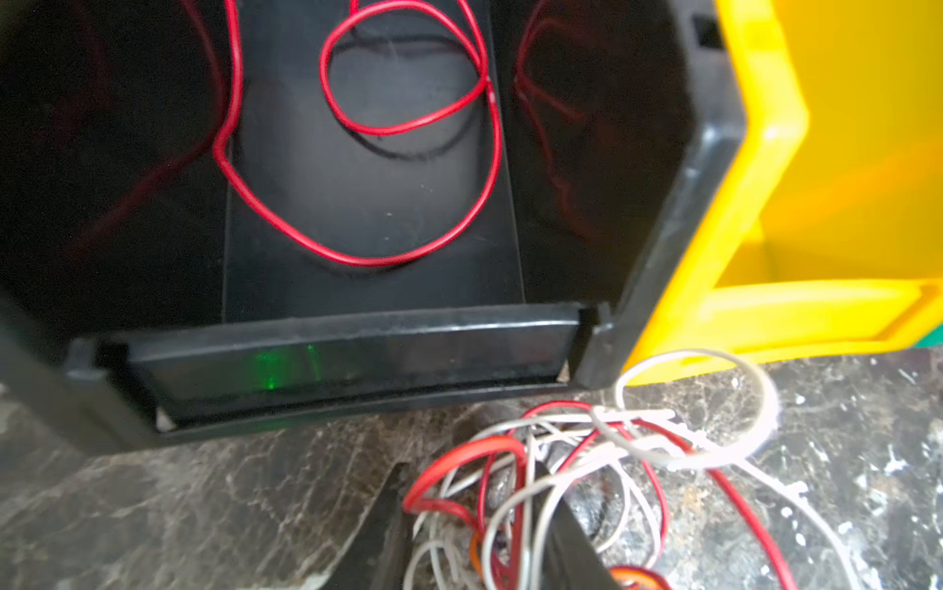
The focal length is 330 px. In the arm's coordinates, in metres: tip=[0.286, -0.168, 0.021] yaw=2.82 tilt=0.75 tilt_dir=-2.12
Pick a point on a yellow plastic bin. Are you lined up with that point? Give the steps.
Yellow plastic bin: at (748, 296)
Going straight down, the gripper lands at: (461, 473)
Gap right in the image ≈ 0.069 m
Gap up in the image ≈ 0.046 m
Image right, in the arm's axes = (cos(yaw), sin(yaw)) = (cos(2.82), sin(2.82)) = (-0.949, 0.316)
Image up, in the arm's axes = (-sin(yaw), cos(yaw)) = (-0.316, -0.949)
Move = gap right * image right + gap up * image up = 0.069 * (-0.949, 0.316) + 0.046 * (-0.316, -0.949) = (-0.080, -0.022) m
Goal = tip + move = (0.286, -0.168) + (-0.080, -0.022) = (0.206, -0.190) m
Length of the move = sqrt((-0.080)^2 + (-0.022)^2) = 0.083 m
Lined up (within 0.02 m)? 0.083 >= 0.02, so no
